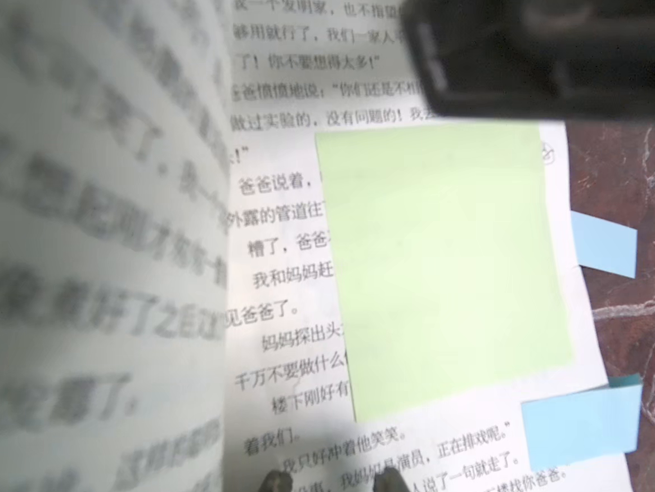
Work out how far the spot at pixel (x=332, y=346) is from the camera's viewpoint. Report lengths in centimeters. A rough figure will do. 12 centimeters
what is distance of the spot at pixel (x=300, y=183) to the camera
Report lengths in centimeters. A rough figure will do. 12 centimeters
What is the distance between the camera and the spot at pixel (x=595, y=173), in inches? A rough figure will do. 7 inches
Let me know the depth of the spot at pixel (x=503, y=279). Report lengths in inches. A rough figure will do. 5 inches
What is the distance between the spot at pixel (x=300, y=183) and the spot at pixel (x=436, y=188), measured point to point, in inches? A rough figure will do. 2 inches
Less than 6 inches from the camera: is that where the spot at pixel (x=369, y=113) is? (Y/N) Y
